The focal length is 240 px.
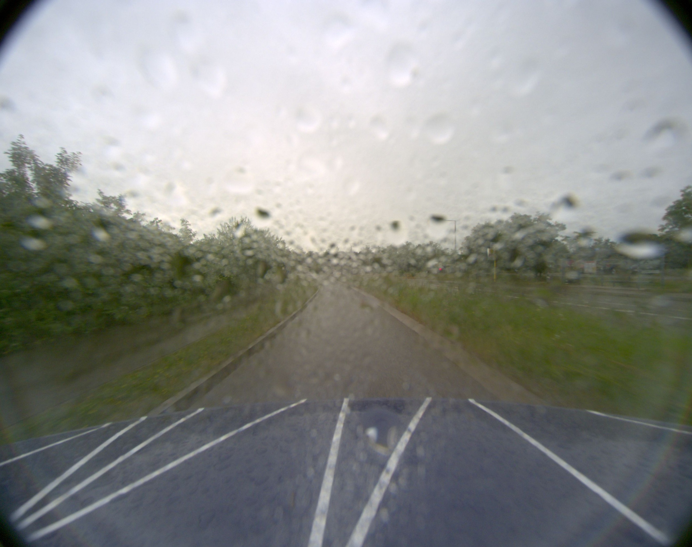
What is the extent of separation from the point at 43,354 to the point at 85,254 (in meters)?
3.05

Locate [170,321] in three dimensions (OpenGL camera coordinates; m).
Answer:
(-5.99, -1.55, -8.24)

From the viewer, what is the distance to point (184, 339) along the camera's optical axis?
608 centimetres

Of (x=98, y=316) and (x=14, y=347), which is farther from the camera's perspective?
(x=98, y=316)

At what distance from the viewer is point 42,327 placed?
18.3 feet

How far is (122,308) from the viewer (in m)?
7.04

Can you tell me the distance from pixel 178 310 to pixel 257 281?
682 inches

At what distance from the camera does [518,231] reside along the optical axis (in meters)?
21.7

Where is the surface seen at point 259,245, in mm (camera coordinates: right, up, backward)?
(-9824, 3375, -27172)

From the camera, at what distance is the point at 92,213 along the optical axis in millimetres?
12171

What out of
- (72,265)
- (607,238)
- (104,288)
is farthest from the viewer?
(607,238)

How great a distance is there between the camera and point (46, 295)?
5700 mm

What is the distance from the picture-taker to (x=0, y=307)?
4.90 metres

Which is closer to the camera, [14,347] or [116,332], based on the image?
[14,347]

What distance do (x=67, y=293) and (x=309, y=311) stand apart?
7.67 metres

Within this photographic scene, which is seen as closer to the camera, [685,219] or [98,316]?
[98,316]

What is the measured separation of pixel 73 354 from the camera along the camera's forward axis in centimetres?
499

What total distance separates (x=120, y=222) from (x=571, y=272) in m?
27.8

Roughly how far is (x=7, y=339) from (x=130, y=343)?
6.01 feet

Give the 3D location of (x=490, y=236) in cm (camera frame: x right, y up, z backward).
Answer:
(1685, 469, -2863)

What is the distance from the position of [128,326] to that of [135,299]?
1.65 meters

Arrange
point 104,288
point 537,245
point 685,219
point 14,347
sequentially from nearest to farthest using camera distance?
point 14,347, point 104,288, point 537,245, point 685,219

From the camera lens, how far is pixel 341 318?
9.35 m
